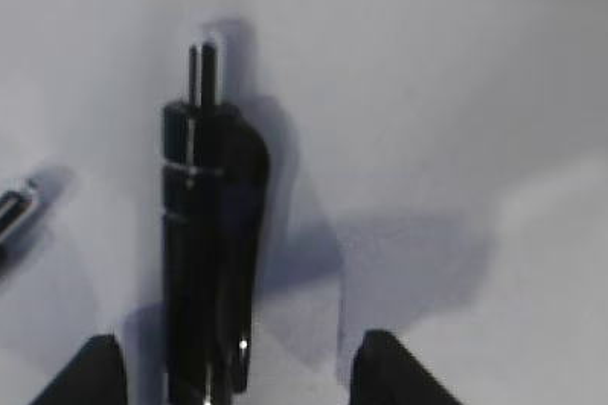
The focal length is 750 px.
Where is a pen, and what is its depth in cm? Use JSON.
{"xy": [217, 159], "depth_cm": 10.8}
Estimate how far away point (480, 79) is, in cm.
11.5
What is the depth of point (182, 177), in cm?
10.8
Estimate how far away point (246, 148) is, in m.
0.111
